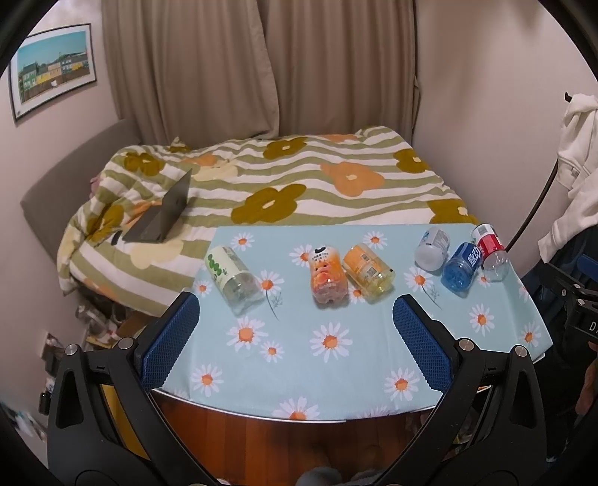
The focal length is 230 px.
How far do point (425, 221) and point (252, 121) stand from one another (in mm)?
1253

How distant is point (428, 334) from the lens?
0.074 m

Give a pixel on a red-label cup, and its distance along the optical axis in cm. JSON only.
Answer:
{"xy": [490, 249], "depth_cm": 35.5}

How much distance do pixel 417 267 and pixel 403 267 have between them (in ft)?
0.100

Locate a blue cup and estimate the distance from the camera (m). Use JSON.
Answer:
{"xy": [462, 267], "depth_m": 0.326}

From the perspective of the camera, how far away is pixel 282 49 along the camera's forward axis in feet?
3.633

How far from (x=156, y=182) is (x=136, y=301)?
624 mm

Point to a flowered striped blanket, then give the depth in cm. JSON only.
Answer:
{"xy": [299, 187], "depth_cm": 91.8}

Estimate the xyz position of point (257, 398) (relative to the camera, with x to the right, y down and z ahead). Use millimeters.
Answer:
(-55, 236, 253)

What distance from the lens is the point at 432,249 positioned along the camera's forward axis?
369mm

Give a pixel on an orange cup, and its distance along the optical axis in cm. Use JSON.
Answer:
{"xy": [327, 277], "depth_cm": 34.3}

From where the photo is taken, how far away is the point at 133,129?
132.4cm

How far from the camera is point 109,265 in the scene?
2.319 ft

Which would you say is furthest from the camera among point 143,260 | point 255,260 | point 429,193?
point 429,193

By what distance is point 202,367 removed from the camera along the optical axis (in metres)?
0.287

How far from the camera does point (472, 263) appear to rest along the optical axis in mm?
328

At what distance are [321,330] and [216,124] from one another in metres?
1.544

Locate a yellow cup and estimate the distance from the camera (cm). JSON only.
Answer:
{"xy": [368, 267], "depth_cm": 35.2}

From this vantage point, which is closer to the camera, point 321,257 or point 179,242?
point 321,257

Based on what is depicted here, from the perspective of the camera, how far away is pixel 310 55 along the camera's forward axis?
1167 mm

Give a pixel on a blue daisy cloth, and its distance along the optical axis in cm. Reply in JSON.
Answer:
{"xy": [329, 359], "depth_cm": 29.6}

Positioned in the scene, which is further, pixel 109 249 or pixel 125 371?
pixel 109 249

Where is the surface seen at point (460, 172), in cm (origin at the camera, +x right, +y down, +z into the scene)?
(84.6, -29.1, 95.3)
